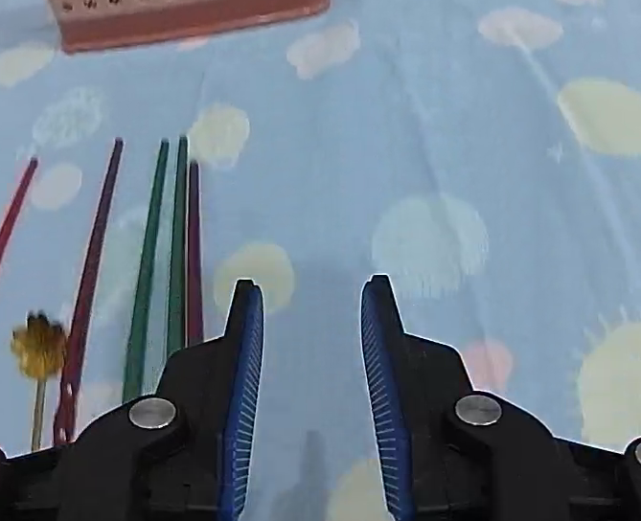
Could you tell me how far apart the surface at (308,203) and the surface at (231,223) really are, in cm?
3 centimetres
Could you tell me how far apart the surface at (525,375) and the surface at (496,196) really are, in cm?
8 centimetres
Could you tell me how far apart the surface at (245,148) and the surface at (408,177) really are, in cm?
8 centimetres
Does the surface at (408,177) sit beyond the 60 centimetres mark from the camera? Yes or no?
No
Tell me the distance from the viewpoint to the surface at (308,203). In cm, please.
25 centimetres
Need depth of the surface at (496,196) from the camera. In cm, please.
24 centimetres
